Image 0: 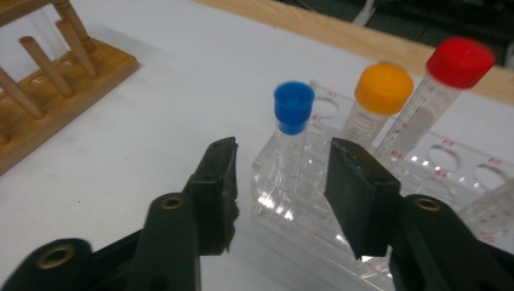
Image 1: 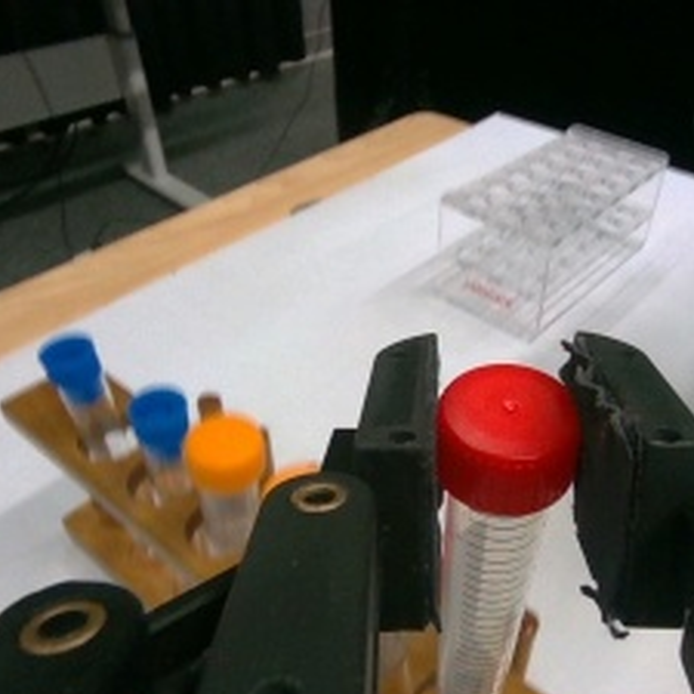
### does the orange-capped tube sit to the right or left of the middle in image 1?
Left

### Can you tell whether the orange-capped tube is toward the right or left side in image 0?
Right

